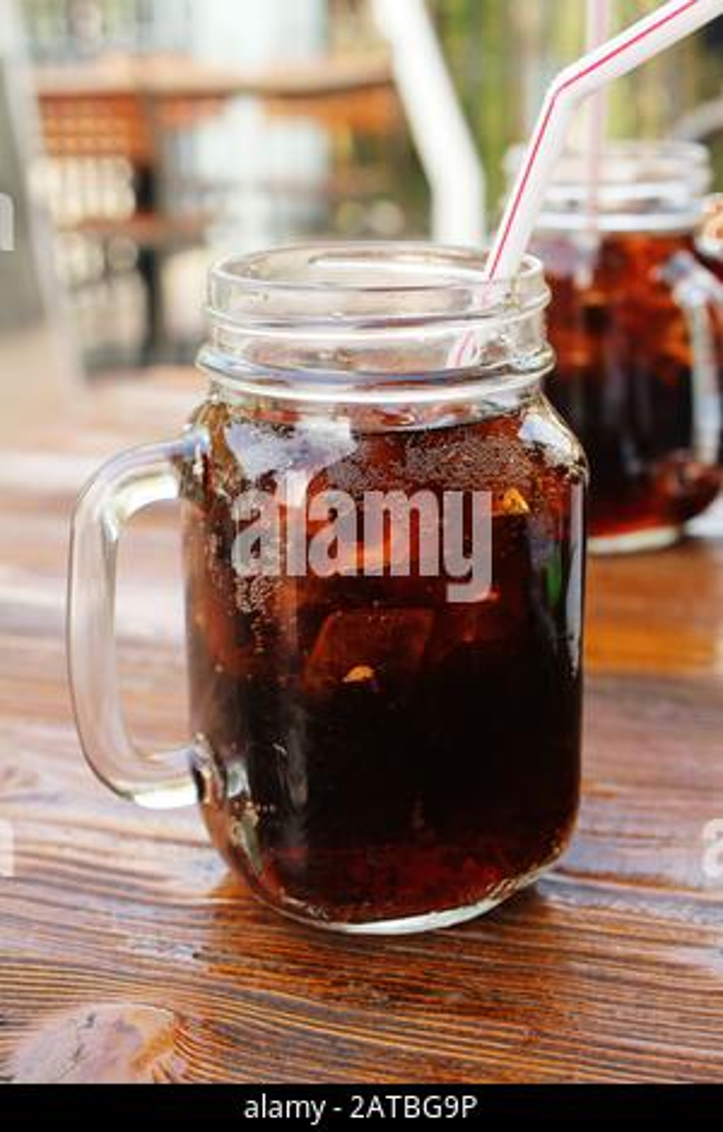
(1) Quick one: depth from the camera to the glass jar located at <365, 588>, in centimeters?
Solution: 46.5 cm from the camera.
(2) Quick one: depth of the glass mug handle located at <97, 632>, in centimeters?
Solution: 49.5 cm from the camera.
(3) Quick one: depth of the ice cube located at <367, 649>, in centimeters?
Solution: 46.6 cm from the camera.
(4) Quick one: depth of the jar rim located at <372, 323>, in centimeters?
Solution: 45.9 cm from the camera.
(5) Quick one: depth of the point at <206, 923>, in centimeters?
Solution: 48.8 cm from the camera.
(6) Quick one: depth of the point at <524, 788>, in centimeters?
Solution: 48.2 cm from the camera.
